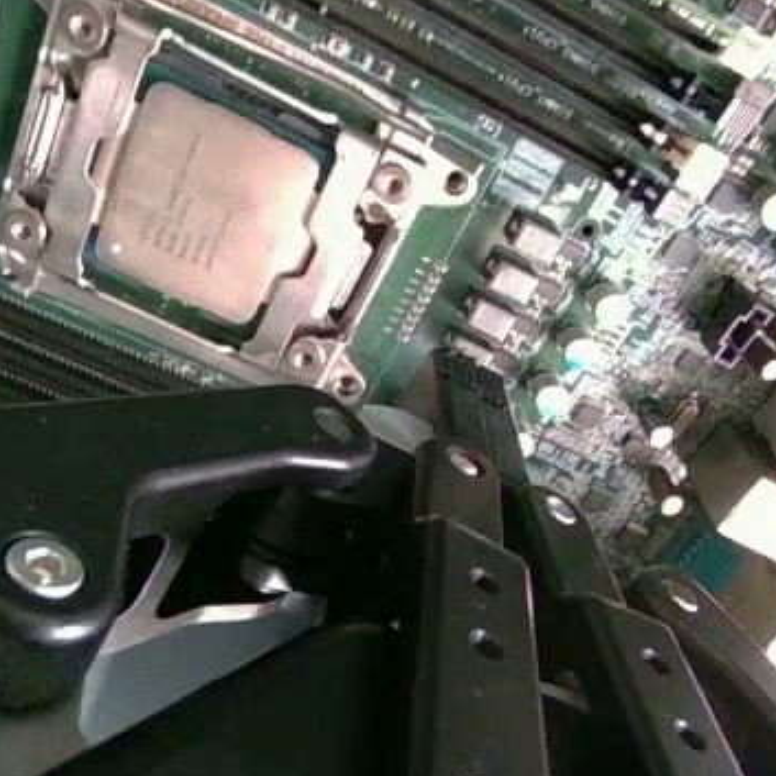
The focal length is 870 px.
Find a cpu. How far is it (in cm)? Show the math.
Pixel: (207, 205)
Endpoints: (118, 167), (308, 252)
Size in pixels = sqrt((308 - 118)**2 + (252 - 167)**2) = 208 px
Physical size ~ 4.4 cm
Depth = focal length * physical size / size in pixels = 870 * 4.4 / 208 = 18.4 cm
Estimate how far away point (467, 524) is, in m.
0.109
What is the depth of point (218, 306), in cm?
19.9
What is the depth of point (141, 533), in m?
0.092
